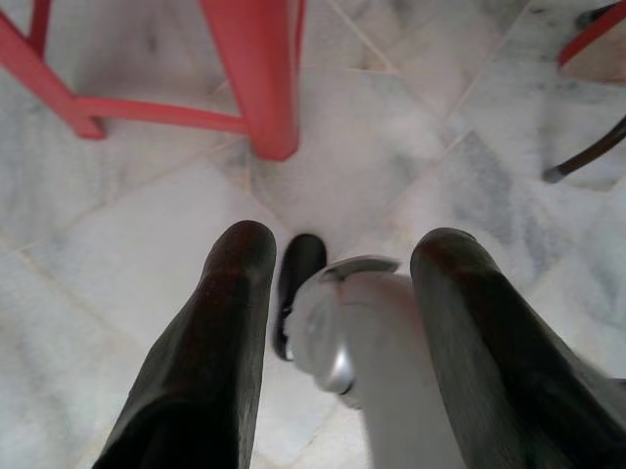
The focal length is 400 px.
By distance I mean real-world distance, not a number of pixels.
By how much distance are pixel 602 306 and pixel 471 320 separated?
797 millimetres

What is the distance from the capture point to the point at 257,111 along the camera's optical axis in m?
0.44

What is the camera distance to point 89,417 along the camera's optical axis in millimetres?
610

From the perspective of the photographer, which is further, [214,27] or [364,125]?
[364,125]

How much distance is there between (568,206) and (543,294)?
161mm

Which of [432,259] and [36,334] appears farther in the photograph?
[36,334]

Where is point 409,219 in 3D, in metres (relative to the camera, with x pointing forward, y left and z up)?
(0.662, -0.155, 0.025)

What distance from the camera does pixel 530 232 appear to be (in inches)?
26.96

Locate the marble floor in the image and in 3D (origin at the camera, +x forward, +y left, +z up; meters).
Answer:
[147,235], at (0.619, 0.264, -0.002)

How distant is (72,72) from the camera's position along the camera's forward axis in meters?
0.61

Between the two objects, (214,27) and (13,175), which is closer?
(214,27)

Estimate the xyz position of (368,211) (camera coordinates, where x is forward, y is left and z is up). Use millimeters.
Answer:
(654, -85, 38)

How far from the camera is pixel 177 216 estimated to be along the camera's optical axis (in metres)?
0.62

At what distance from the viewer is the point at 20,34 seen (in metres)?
0.38

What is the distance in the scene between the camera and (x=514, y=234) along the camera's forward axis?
2.236ft

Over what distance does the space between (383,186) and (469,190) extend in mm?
150

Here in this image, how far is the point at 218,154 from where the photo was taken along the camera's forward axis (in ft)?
2.06

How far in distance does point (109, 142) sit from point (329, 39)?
0.39 metres
